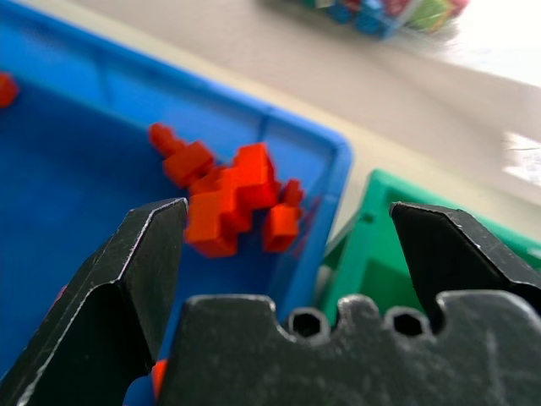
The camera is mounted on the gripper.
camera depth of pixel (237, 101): 20.4 cm
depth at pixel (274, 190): 22.2 cm
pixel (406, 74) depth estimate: 36.0 cm
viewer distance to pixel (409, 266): 9.4 cm
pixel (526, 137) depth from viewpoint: 34.5 cm
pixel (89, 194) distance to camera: 22.1 cm
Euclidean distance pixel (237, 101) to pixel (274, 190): 6.1 cm
